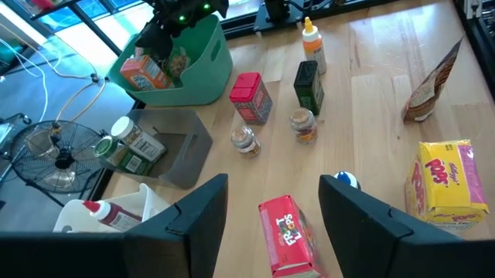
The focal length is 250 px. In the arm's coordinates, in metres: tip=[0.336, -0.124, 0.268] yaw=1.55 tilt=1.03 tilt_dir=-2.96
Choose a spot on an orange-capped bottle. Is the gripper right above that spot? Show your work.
Orange-capped bottle: at (312, 37)
Spot straight below the gripper: (318, 263)
Error right in the picture ≈ 0.049 m (measured in the arm's xy plane; from this camera angle, the point appears left of the landing spot)
Error up in the picture ≈ 0.362 m
Picture right, in the arm's axes = (cos(yaw), sin(yaw)) = (cos(1.55), sin(1.55)) = (0.021, 1.000)
Picture up, in the arm's axes = (-sin(yaw), cos(yaw)) = (-1.000, 0.021)
Move = error right * picture right + error up * picture up = 0.049 * (0.021, 1.000) + 0.362 * (-1.000, 0.021) = (-0.361, 0.057) m
New position = tip + move = (0.336, -0.124) + (-0.361, 0.057) = (-0.025, -0.067) m
Length of the move = sqrt((-0.361)^2 + 0.057^2) = 0.365 m
Lined up (within 0.02 m)? 0.365 >= 0.02, so no
